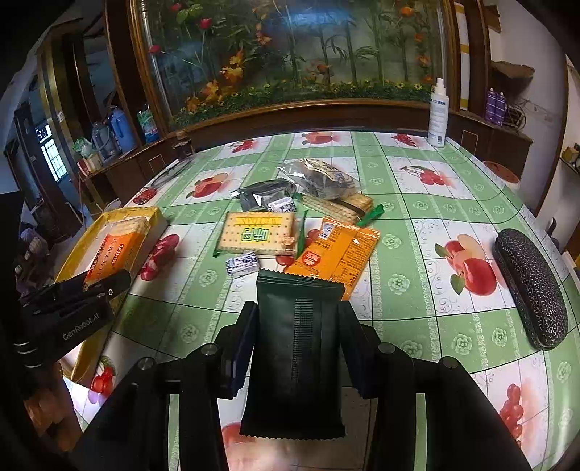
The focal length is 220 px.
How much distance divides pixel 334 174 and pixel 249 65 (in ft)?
3.748

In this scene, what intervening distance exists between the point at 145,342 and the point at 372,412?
226mm

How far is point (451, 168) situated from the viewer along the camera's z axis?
1.116ft

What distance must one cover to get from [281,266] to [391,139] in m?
0.433

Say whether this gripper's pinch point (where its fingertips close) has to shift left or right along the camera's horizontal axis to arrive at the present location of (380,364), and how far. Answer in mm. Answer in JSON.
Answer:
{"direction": "right", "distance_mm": 30}

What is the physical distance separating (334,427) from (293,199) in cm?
27.8

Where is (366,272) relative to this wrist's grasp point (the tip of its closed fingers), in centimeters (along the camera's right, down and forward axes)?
(6.8, -1.4, 8.3)

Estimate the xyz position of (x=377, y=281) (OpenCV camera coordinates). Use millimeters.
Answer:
(78, 31, 203)

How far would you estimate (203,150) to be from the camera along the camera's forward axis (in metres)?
0.581

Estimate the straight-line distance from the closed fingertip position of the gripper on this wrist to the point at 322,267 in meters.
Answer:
0.086

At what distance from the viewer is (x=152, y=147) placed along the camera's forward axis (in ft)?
3.702

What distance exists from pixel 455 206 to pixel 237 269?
1.007 ft

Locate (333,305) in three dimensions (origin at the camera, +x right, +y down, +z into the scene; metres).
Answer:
(0.021, 0.031, 0.119)

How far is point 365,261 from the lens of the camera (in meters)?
0.212

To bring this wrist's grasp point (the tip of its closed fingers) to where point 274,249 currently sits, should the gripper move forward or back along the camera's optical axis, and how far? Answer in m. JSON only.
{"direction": "forward", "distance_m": 0.099}

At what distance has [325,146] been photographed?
447 mm

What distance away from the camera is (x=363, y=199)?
26.5 cm

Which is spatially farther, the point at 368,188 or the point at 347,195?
the point at 368,188

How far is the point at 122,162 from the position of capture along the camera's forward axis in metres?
1.090

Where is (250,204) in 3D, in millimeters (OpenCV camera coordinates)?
(-59, -58, 280)

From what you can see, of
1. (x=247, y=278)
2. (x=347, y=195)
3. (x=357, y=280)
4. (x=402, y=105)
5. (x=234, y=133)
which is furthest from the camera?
(x=234, y=133)

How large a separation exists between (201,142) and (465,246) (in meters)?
1.409

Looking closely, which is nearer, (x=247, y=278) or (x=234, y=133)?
(x=247, y=278)

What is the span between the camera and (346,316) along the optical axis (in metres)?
0.104

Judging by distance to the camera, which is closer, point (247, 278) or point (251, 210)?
point (247, 278)

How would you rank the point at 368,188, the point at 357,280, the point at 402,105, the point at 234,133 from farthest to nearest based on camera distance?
the point at 234,133, the point at 402,105, the point at 368,188, the point at 357,280

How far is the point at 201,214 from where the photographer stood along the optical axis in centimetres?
33.2
